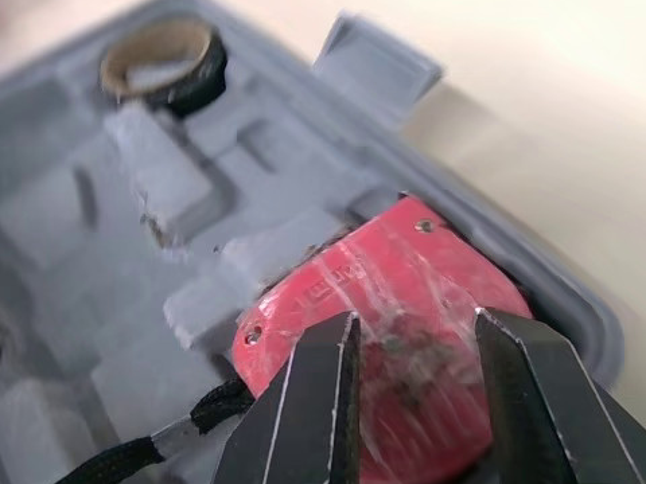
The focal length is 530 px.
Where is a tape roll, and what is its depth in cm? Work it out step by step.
Pixel: (167, 65)
Opposite edges: (113, 97), (221, 43)
Size in the image = √((221 − 113)² + (97 − 43)²) = 121 px
Physical size ≈ 4.0 cm
Distance = focal length × physical size ÷ size in the image = 530 × 4.0 ÷ 121 = 17.5 cm
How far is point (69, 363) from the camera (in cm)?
12.7
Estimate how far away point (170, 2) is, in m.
0.192
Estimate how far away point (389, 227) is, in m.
0.122
